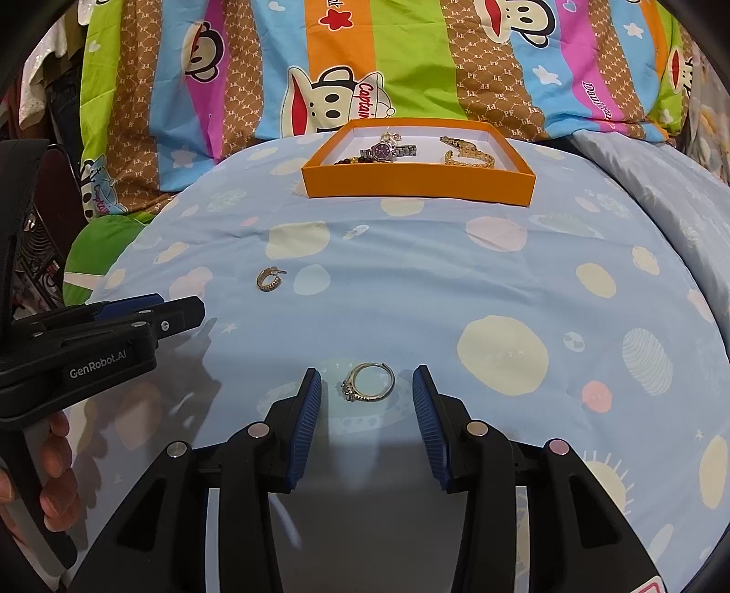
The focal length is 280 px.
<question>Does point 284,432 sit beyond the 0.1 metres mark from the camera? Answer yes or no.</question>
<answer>no</answer>
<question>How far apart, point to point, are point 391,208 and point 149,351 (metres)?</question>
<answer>0.20 metres</answer>
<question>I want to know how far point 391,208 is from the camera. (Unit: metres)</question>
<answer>0.22 metres</answer>
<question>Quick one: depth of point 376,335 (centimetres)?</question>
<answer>14 centimetres</answer>
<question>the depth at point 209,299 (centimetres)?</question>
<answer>18 centimetres</answer>
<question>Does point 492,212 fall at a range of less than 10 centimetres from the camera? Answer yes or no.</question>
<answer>no</answer>
